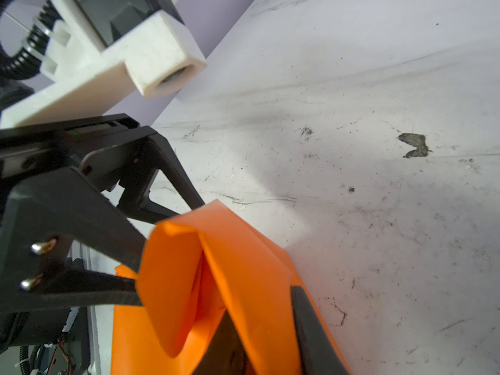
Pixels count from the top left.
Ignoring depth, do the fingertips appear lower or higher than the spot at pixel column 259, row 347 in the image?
Higher
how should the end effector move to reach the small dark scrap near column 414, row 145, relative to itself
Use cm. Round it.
Right: 15 cm, then up: 1 cm, then forward: 14 cm
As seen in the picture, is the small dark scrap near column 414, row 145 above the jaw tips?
Yes
